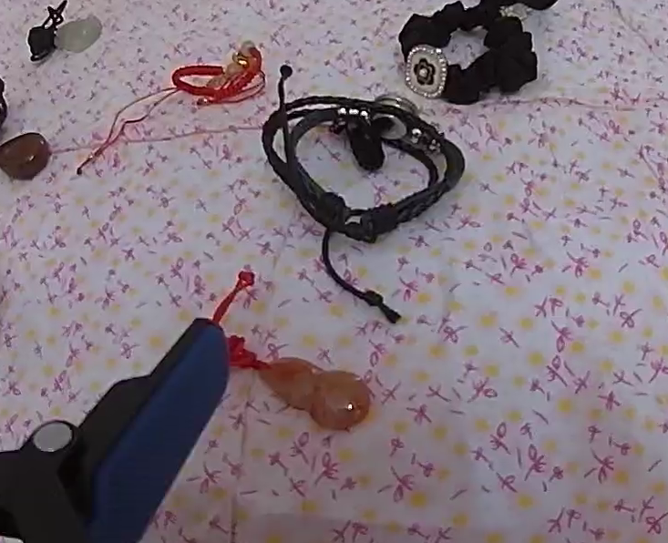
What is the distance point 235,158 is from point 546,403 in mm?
154

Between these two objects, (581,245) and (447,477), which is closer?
(447,477)

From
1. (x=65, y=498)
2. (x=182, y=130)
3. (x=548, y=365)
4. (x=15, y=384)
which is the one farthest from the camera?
(x=182, y=130)

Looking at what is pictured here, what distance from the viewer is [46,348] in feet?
0.62

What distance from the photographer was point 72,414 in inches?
6.85

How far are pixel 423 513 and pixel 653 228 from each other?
0.409 feet

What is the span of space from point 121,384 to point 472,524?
96 mm

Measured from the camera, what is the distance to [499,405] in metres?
0.15

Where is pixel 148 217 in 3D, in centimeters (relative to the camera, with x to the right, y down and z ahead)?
(-7.6, -1.9, 21.9)

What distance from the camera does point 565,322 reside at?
163 millimetres

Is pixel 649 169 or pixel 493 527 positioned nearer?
pixel 493 527

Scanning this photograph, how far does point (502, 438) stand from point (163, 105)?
0.21m

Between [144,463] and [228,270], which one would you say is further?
[228,270]

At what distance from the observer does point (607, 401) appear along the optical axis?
0.15 metres

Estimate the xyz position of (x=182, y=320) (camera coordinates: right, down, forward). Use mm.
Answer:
(-52, 18, 189)

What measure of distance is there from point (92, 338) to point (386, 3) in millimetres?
231

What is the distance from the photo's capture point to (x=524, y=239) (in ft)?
0.60

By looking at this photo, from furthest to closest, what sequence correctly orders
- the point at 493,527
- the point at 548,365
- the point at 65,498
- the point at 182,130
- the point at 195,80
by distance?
1. the point at 195,80
2. the point at 182,130
3. the point at 548,365
4. the point at 493,527
5. the point at 65,498

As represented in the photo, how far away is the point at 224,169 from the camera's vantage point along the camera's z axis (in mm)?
228

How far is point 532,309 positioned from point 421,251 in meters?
0.04

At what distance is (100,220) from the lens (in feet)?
0.73

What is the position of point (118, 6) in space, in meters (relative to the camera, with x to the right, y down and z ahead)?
(-0.156, -0.168, 0.334)

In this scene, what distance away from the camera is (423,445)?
0.15 metres
